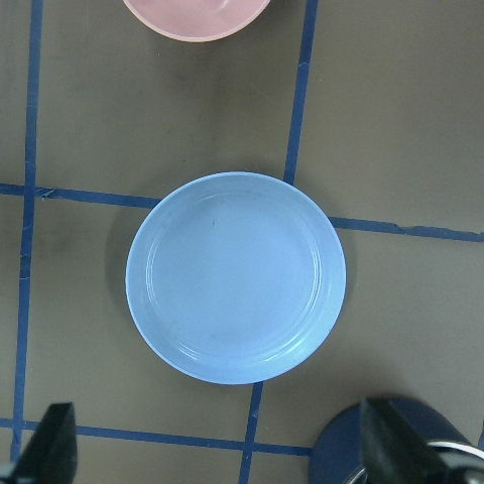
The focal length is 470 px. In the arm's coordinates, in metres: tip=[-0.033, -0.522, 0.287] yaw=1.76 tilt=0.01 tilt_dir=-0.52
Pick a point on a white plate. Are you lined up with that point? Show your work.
White plate: at (235, 277)
Where the gripper would land: (195, 267)
Offset right in the image: about 0.039 m
Offset up in the image: about -0.011 m
Image right, in the arm's axes = (cos(yaw), sin(yaw)) = (cos(1.76), sin(1.76)) = (-0.188, 0.982)
Image up, in the arm's axes = (-sin(yaw), cos(yaw)) = (-0.982, -0.188)
Move = offset right * image right + offset up * image up = 0.039 * (-0.188, 0.982) + (-0.011) * (-0.982, -0.188) = (0.003, 0.040) m
New position = tip + move = (-0.033, -0.522) + (0.003, 0.040) = (-0.030, -0.482) m
Distance to move = sqrt(0.003^2 + 0.040^2) = 0.040 m
Lined up (within 0.02 m)? 0.040 >= 0.02, so no
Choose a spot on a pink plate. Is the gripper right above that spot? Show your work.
Pink plate: at (191, 20)
Where the gripper would land: (195, 267)
Offset right in the image: about 0.001 m
Offset up in the image: about 0.216 m
Image right, in the arm's axes = (cos(yaw), sin(yaw)) = (cos(1.76), sin(1.76)) = (-0.188, 0.982)
Image up, in the arm's axes = (-sin(yaw), cos(yaw)) = (-0.982, -0.188)
Move = offset right * image right + offset up * image up = 0.001 * (-0.188, 0.982) + 0.216 * (-0.982, -0.188) = (-0.212, -0.040) m
New position = tip + move = (-0.033, -0.522) + (-0.212, -0.040) = (-0.245, -0.562) m
Distance to move = sqrt((-0.212)^2 + (-0.040)^2) = 0.216 m
Lined up (within 0.02 m)? 0.216 >= 0.02, so no
